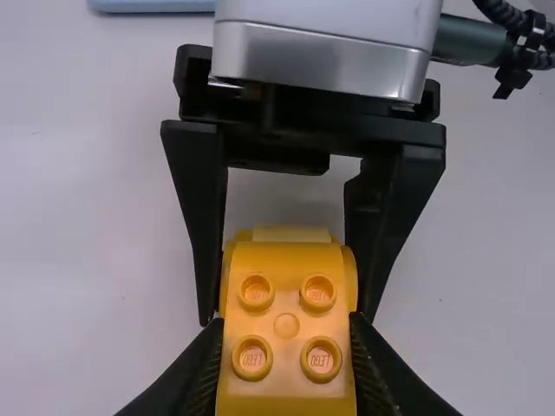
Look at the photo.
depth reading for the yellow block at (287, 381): 78 mm
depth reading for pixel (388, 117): 122 mm
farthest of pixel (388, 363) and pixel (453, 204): pixel (453, 204)
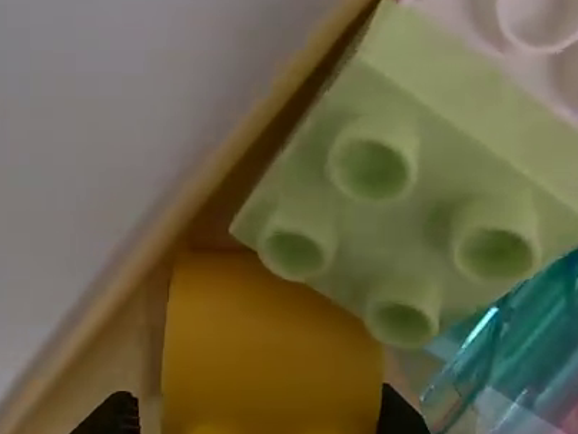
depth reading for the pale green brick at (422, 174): 68 mm
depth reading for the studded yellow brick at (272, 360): 81 mm
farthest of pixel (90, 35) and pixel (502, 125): pixel (90, 35)
